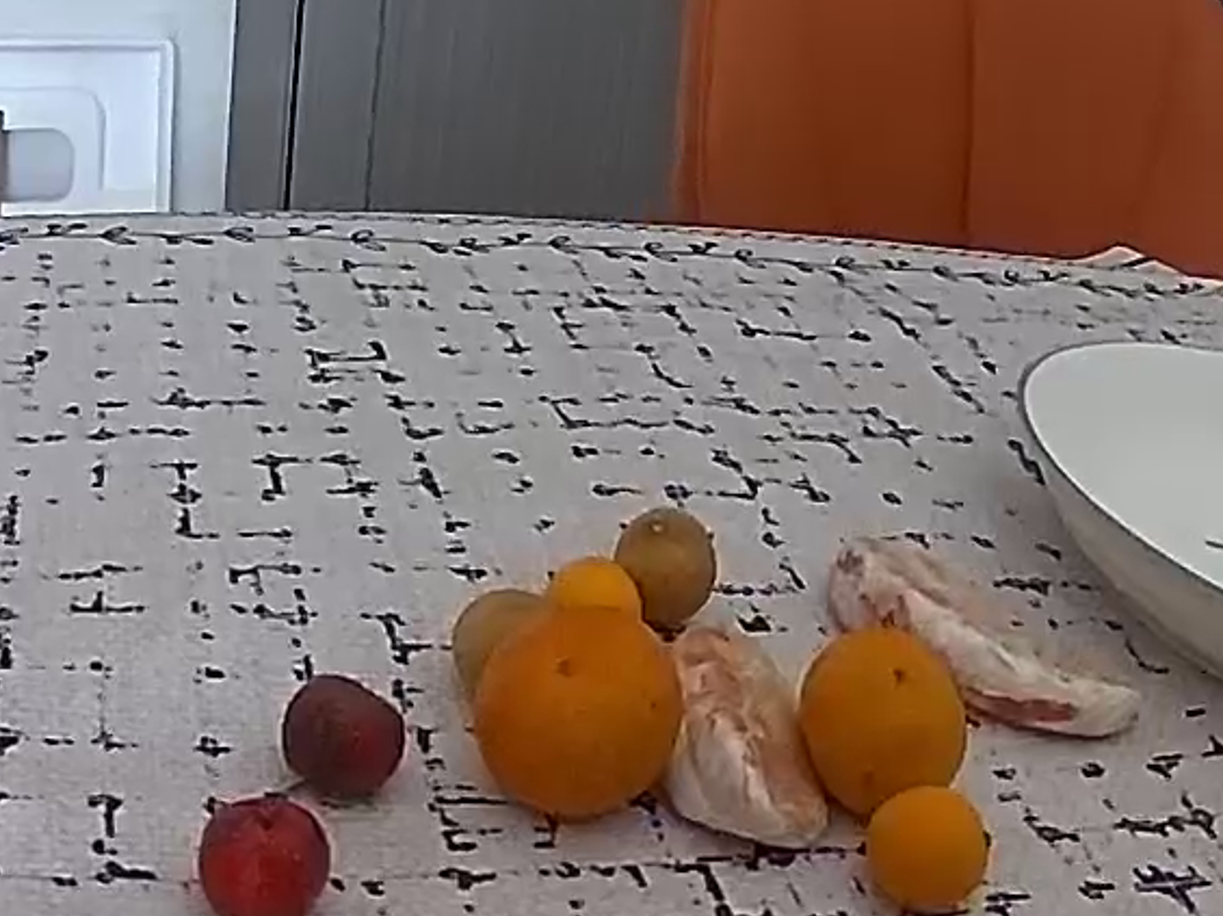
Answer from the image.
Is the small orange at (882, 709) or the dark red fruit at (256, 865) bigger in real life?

small orange

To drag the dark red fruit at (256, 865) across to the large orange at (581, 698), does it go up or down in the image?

up

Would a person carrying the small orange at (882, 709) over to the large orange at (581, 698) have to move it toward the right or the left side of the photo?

left

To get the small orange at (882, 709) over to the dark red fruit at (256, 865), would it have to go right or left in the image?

left

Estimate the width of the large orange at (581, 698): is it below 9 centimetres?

yes

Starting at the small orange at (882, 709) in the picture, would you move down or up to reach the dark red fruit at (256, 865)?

down

